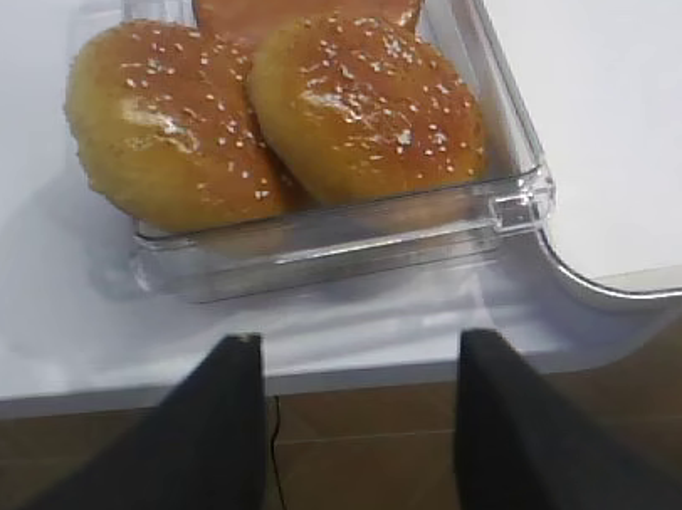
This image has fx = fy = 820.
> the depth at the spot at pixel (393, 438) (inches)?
approx. 42 inches
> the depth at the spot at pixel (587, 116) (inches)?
approx. 13 inches
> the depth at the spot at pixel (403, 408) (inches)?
approx. 43 inches
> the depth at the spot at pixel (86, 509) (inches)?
approx. 3 inches
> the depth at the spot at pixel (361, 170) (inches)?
approx. 10 inches
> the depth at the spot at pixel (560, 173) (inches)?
approx. 13 inches
